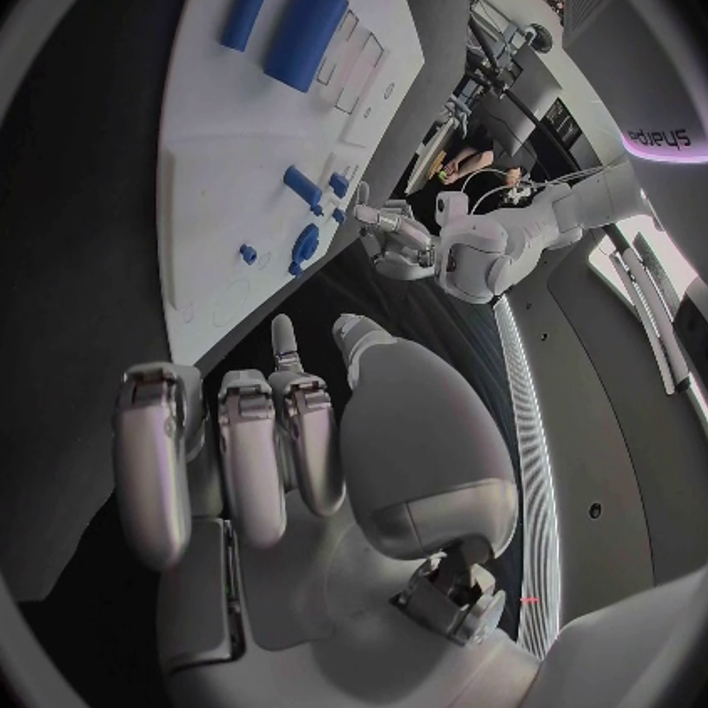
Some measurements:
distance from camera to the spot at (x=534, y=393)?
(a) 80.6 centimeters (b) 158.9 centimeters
b

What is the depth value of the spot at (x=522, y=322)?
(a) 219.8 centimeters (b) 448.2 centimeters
a

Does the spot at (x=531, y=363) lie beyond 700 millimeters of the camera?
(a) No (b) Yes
b

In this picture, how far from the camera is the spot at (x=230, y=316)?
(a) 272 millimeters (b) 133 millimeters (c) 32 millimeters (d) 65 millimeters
a

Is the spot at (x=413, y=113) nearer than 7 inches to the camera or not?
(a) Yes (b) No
b

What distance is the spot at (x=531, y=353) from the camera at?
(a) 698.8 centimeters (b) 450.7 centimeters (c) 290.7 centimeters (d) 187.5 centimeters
d

